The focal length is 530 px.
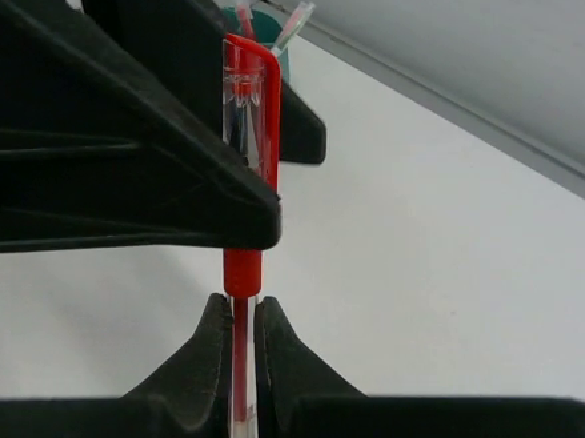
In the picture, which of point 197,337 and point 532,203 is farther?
point 532,203

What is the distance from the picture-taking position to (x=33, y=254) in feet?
1.684

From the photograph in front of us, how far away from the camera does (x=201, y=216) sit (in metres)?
0.116

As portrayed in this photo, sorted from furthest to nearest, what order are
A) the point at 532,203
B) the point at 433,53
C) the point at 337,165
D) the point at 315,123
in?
the point at 433,53 > the point at 337,165 > the point at 532,203 > the point at 315,123

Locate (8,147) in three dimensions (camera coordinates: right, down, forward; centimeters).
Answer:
(-6.3, -1.6, 11.1)

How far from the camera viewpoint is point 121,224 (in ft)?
0.393

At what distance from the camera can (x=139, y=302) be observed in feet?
1.553

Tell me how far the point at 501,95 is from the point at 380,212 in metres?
0.223

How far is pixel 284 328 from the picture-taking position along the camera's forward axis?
0.386ft

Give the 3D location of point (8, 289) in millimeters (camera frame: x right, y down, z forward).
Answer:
(-278, 69, 490)

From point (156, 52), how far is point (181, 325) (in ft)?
1.116

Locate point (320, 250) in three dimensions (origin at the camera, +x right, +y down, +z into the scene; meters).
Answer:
(0.025, 0.030, 0.496)

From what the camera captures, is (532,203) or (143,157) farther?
(532,203)

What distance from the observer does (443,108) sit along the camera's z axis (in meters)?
0.629

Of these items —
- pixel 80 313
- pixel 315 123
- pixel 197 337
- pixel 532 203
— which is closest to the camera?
pixel 197 337

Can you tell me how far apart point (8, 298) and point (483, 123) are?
1.765 feet

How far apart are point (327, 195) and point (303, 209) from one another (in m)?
0.030

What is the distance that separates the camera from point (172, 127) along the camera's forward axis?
106 mm

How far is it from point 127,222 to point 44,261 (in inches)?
17.48

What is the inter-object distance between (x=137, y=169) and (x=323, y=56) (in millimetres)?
601

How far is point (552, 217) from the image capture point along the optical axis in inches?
19.76

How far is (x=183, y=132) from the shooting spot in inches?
4.22

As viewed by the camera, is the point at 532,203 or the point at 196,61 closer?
the point at 196,61
